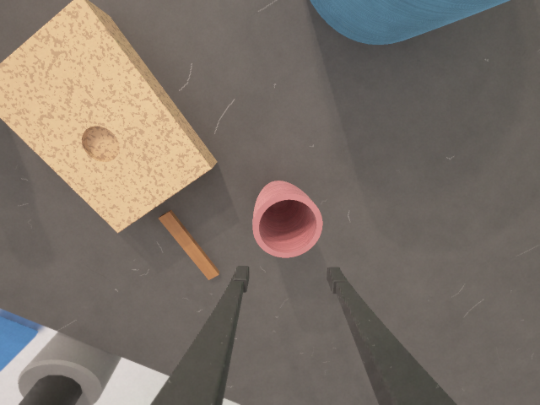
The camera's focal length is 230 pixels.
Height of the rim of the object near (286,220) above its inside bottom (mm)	72
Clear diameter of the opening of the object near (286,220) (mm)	41
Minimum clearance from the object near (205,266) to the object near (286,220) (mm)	79
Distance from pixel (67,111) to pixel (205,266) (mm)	174
